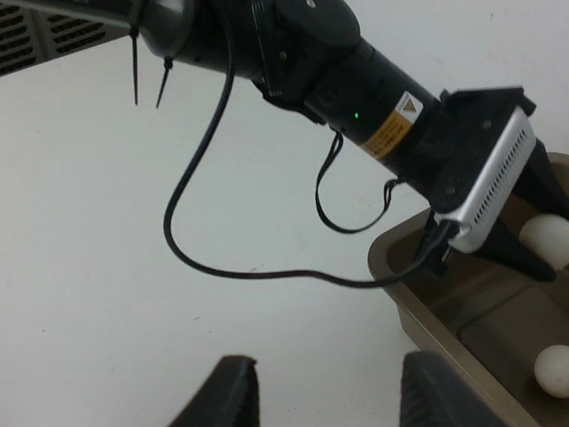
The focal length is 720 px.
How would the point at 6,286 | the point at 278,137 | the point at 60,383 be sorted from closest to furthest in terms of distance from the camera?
the point at 60,383, the point at 6,286, the point at 278,137

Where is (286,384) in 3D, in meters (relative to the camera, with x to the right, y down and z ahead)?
(0.001, 0.139, 0.582)

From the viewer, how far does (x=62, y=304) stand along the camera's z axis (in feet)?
2.09

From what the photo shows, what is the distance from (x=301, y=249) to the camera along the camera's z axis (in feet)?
2.23

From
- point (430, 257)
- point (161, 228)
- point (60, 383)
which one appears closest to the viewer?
point (430, 257)

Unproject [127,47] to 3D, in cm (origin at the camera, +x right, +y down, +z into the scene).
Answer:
(-19.4, -20.5, 90.2)

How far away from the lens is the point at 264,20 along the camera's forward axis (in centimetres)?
40.9

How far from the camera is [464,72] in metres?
0.71

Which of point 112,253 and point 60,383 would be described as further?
point 112,253

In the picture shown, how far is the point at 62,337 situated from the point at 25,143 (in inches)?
10.23

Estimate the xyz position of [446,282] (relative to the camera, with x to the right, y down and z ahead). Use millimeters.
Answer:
(145, 62, 637)

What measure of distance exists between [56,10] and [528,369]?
448mm

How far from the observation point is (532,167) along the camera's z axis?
1.600 feet

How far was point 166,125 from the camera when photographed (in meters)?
0.80

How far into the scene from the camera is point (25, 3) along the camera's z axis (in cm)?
36.9

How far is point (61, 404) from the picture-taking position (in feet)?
1.87

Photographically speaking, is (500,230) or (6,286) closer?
(500,230)

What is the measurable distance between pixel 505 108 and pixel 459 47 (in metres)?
0.31

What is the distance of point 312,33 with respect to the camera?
1.350 ft

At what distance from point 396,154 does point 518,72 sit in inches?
10.09

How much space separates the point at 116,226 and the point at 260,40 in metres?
0.34

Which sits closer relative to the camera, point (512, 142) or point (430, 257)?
point (512, 142)

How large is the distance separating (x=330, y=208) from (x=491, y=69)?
20.4 centimetres
